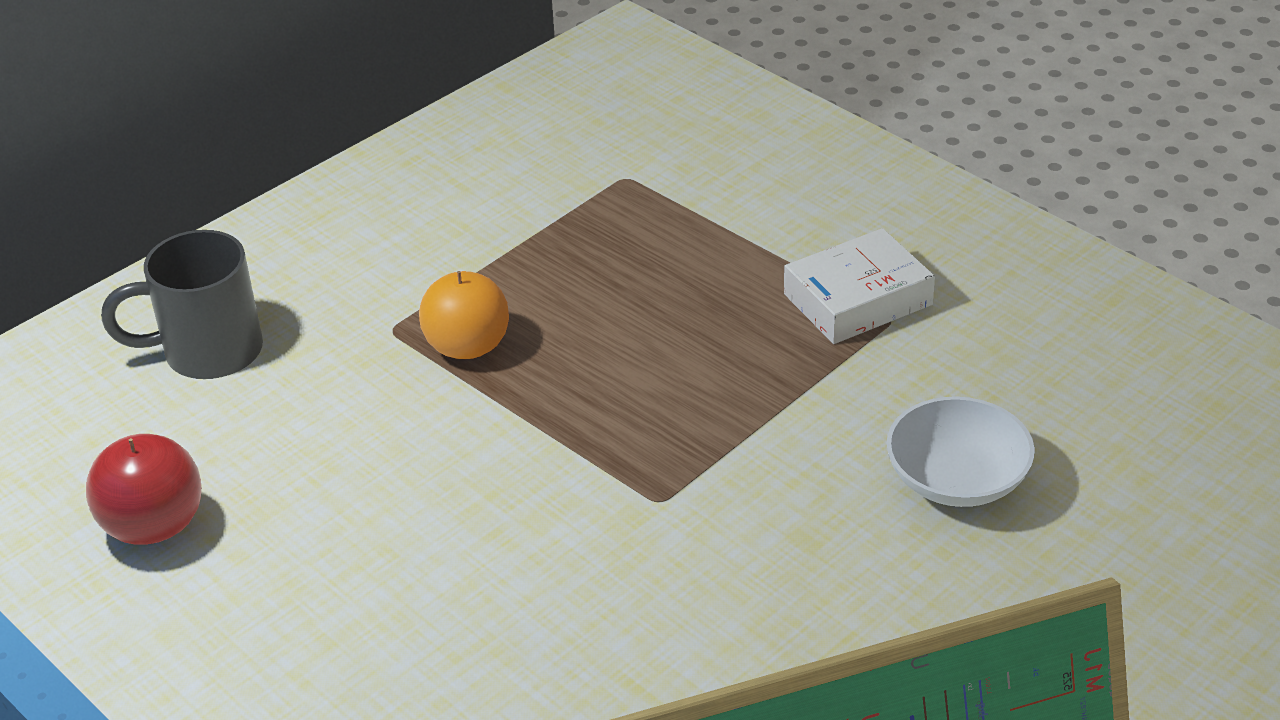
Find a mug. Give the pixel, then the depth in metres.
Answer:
[196,317], 1.412 metres

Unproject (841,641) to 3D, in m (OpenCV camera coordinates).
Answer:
(0.125, 0.174, 1.242)

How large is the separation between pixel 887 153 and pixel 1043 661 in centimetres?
70.1

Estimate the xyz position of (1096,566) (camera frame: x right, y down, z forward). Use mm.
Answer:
(291, 132, 1282)

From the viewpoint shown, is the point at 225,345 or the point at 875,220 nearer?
the point at 225,345

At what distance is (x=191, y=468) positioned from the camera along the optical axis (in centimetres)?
130.9

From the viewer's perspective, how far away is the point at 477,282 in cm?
142.9

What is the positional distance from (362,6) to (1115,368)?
744 millimetres

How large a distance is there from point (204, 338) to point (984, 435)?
550mm

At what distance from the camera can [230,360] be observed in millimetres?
1445

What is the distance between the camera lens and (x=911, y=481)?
1.305 meters

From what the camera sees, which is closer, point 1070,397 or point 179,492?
point 179,492

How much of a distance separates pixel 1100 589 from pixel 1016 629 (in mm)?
48

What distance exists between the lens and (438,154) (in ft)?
5.422

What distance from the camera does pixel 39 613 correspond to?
1283mm

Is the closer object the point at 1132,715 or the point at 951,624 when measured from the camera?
the point at 951,624

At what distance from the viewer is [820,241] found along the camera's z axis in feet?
5.074

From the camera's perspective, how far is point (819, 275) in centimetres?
146.8
